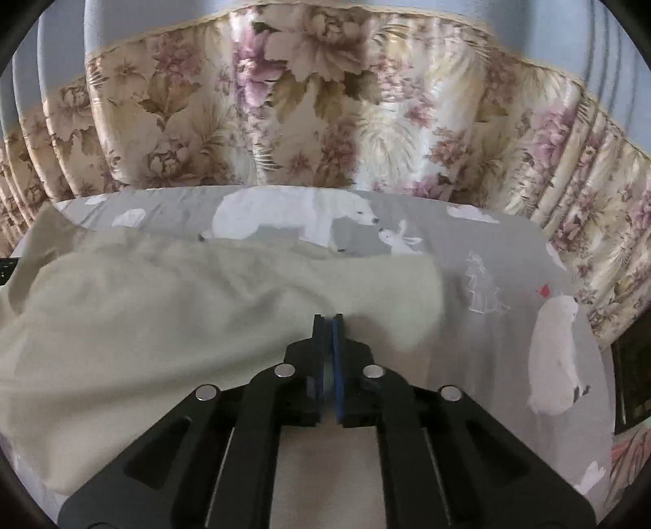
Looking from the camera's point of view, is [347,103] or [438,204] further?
[347,103]

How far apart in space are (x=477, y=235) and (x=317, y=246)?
0.185m

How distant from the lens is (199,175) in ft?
1.338

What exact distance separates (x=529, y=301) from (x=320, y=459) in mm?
233

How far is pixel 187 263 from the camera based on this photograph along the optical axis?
173 millimetres

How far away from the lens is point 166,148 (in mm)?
324

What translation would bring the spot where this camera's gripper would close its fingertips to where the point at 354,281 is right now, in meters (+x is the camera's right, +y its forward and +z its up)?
(0.017, 0.032, 0.023)

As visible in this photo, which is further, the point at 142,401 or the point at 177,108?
the point at 177,108

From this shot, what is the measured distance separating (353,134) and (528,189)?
300mm

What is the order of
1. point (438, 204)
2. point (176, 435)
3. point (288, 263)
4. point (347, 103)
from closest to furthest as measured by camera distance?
point (176, 435)
point (288, 263)
point (438, 204)
point (347, 103)

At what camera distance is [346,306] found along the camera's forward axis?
0.151m

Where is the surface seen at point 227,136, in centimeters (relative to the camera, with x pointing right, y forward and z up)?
(-16.8, 36.8, 21.1)

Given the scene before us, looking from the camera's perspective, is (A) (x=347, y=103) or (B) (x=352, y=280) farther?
(A) (x=347, y=103)

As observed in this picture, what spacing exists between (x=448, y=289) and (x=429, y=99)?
239 millimetres

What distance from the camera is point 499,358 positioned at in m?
0.152

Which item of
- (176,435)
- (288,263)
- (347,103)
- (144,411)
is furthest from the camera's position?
(347,103)

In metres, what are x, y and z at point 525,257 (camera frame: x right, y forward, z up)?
(0.240, 0.231, 0.003)

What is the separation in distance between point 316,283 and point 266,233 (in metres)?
0.101

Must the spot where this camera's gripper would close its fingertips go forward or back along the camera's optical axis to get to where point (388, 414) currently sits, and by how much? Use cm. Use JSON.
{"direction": "back", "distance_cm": 7.1}

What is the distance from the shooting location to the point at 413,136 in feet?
0.999

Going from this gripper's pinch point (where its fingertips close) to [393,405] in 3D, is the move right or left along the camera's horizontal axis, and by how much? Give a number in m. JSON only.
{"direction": "right", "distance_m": 0.018}

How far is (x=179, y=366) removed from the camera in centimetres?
12.1

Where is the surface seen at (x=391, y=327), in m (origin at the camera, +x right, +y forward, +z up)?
(0.039, 0.143, -0.040)

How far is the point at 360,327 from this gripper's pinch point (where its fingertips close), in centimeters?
2.3

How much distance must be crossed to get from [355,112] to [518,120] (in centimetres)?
27.6

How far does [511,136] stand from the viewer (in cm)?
29.8

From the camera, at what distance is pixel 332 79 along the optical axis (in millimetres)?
294
